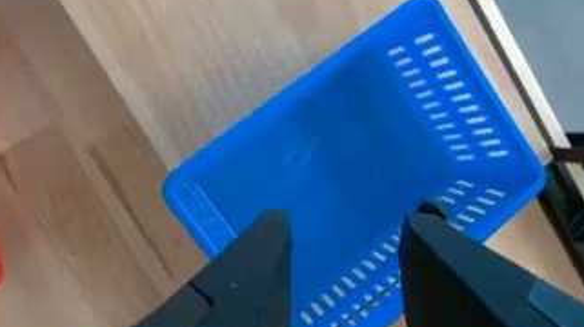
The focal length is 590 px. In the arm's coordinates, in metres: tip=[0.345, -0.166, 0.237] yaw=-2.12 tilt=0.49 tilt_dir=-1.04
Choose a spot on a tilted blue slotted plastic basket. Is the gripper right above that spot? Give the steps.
Tilted blue slotted plastic basket: pixel (357, 195)
Where the gripper would land: (218, 192)
Error right in the image ≈ 0.078 m
Error up in the image ≈ -0.001 m
Image right, in the arm's axes = (cos(yaw), sin(yaw)) = (cos(-2.12), sin(-2.12)) = (-0.522, -0.853)
Image up, in the arm's axes = (-sin(yaw), cos(yaw)) = (0.853, -0.522)
Move = error right × image right + error up × image up = 0.078 × (-0.522, -0.853) + (-0.001) × (0.853, -0.522) = (-0.042, -0.066) m
Target = tip + move = (0.345, -0.166) + (-0.042, -0.066) = (0.303, -0.232) m
Distance to move = √((-0.042)² + (-0.066)²) = 0.078 m
Lined up (within 0.02 m)? 0.078 ≥ 0.02, so no
